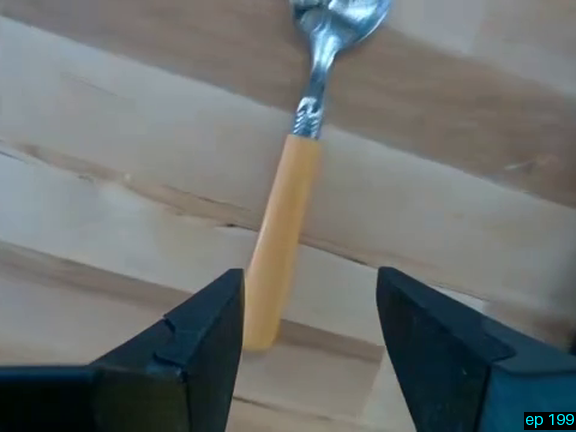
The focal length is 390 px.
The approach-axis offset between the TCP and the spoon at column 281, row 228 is 6 cm.
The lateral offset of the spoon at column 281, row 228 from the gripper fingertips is 1 cm to the left.
